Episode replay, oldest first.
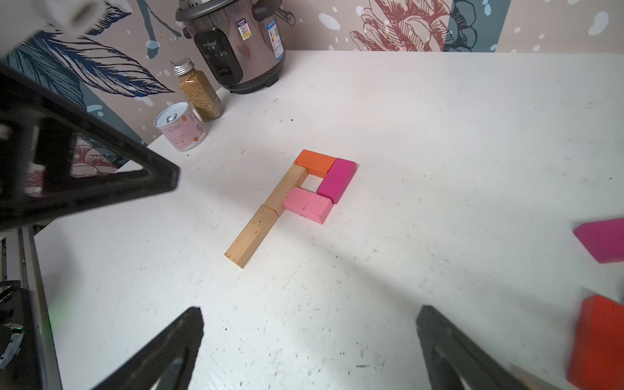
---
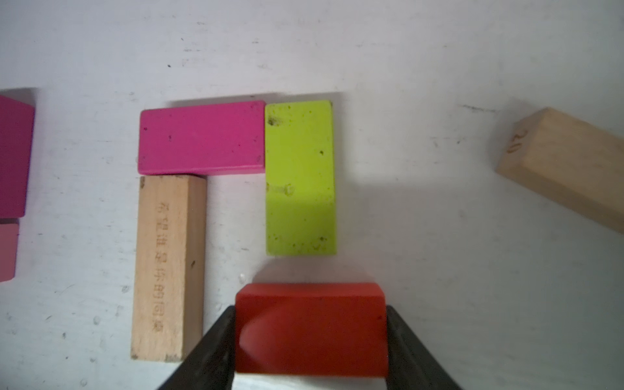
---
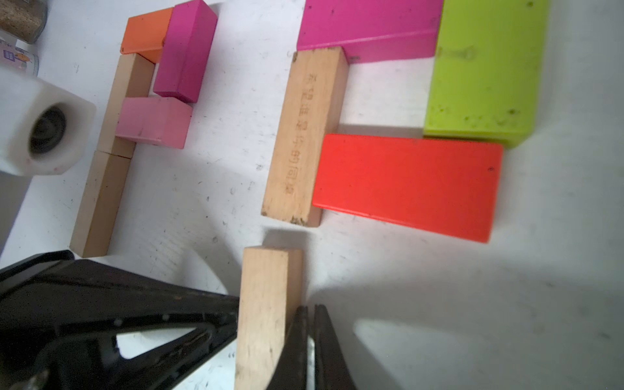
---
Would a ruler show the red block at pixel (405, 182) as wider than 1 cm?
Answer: Yes
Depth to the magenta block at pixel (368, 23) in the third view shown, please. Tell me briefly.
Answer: 9.2 cm from the camera.
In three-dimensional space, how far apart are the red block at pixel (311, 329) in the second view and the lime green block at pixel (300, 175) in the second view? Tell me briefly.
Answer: Estimated: 5.6 cm.
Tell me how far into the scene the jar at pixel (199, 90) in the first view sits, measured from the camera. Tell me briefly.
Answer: 46.1 cm from the camera.
